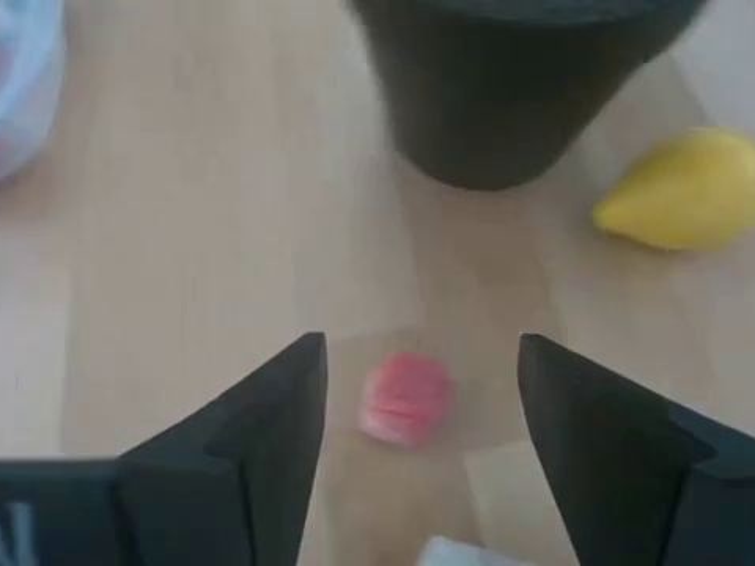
> Looking at the berry, how wide is it? Roughly is fine. Reply in plain English.
The width of the berry is 3 centimeters.
> please estimate depth for the berry
Roughly is fine. Reply in plain English.
The berry is at a depth of 17 centimeters.
